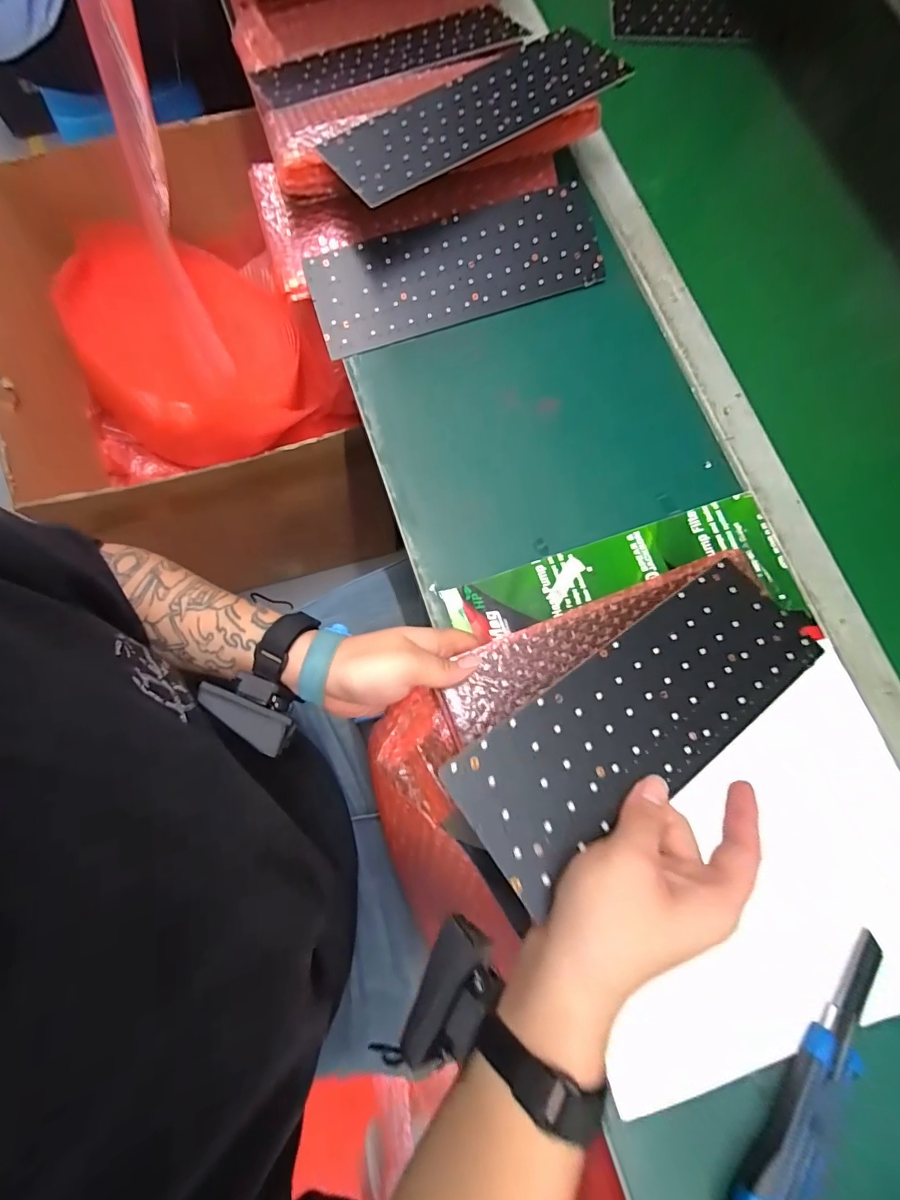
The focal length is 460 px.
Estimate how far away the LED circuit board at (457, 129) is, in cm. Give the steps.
Opposite edges: (341, 179), (607, 49)
Actual size ≈ 26.2 cm
Apparent size = √((607 - 341)² + (179 - 49)²) = 296 px
Depth = focal length × actual size / apparent size = 460 × 26.2 / 296 = 40.7 cm
